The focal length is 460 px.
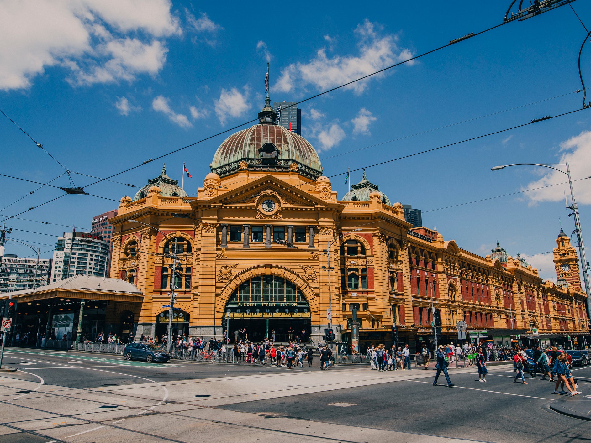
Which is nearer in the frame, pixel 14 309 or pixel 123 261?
pixel 14 309

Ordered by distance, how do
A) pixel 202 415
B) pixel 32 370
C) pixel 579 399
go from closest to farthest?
pixel 202 415 < pixel 579 399 < pixel 32 370

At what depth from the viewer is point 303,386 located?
1972 centimetres

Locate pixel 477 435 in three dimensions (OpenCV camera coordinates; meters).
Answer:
(4.21, 4.95, 10.42)

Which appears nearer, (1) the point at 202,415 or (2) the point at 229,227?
(1) the point at 202,415

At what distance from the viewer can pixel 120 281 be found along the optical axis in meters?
46.6

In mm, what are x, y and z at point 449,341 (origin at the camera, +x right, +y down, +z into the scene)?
(21283, 16569, 62374)

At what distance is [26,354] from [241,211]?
859 inches

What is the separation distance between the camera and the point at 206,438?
10.1 metres

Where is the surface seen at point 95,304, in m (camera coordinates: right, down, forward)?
(-21.50, 8.88, 49.62)

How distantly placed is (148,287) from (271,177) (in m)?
16.8

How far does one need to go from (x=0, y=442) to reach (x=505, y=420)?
40.1ft

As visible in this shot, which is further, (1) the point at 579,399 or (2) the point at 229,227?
(2) the point at 229,227

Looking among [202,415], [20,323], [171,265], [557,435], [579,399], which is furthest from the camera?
[20,323]

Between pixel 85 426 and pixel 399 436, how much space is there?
24.6 feet

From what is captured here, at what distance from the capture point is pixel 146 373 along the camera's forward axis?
934 inches

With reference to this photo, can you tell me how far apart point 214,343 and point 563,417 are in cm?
2981

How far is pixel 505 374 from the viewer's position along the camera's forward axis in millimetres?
28452

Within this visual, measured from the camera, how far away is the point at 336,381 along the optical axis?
22.3 m

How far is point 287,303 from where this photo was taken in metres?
44.9

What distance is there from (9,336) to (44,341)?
1286 centimetres

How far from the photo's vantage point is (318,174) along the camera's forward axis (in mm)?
55566

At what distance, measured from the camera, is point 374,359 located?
31.4m
